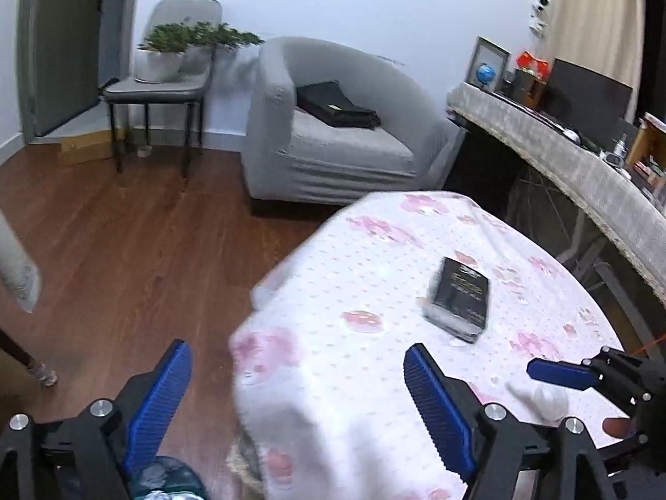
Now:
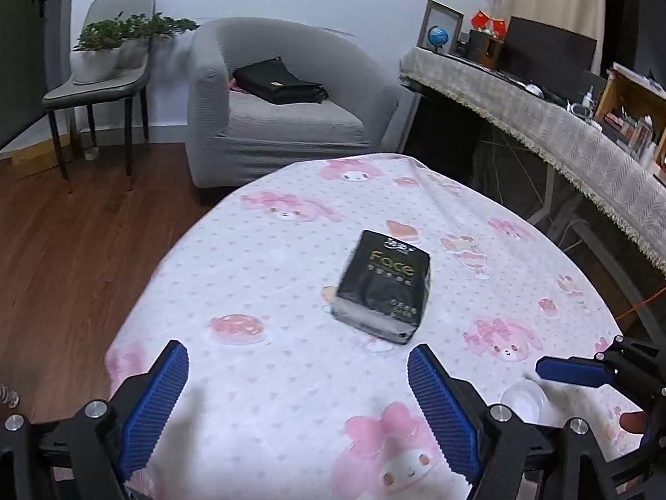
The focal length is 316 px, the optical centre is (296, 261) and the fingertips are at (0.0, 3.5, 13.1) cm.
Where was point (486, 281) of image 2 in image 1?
[525, 305]
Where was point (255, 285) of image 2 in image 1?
[370, 290]
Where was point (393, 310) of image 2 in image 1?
[469, 317]
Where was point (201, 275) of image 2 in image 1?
[330, 279]
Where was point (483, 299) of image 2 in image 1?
[523, 318]
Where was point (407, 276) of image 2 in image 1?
[477, 294]
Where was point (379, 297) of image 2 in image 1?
[461, 307]
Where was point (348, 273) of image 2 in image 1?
[439, 288]
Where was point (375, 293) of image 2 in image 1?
[458, 304]
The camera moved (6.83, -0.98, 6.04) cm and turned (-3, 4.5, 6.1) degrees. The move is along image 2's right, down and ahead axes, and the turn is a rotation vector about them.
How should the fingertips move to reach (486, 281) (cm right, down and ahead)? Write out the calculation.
Same point in image 1: (525, 305)
Lens distortion: too large to triangulate
Depth ≈ 24.2 cm
Right of the camera ≈ 16.8 cm
Down from the camera ≈ 1.8 cm
From the fingertips = (right, down, depth) - fingertips = (16.8, 1.8, 24.2) - (0.0, 3.5, 13.1) = (16.8, -1.7, 11.1) cm
Would closing now pinch that exact spot? no
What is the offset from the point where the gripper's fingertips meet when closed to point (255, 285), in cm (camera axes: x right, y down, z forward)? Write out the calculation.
Same point in image 1: (370, 290)
Lens distortion: small
Corrected for the turn = (370, 290) rotated by (3, -4.5, -6.1) degrees = (346, 267)
Parallax in x = 346 - 255 = 91 px
Pixels from centre = 346 - 296 = 50 px
Depth = (focal length * move right - pixels from centre * move ahead) / parallax = (316 * 6.83 - 50 * 6.04) / 91 = (2158.28 - 302) / 91 = 1856.28 / 91 = 20.4 cm
Right of the camera = (x - centre x) * depth / focal length = (255 - 296) * 20.4 / 316 = -2.6 cm
Down from the camera = (y - centre y) * depth / focal length = (285 - 261) * 20.4 / 316 = 1.5 cm
From the fingertips = (right, down, depth) - fingertips = (-2.6, 1.5, 20.4) - (0.0, 3.5, 13.1) = (-2.6, -2.0, 7.3) cm
Would closing now pinch that exact spot? no
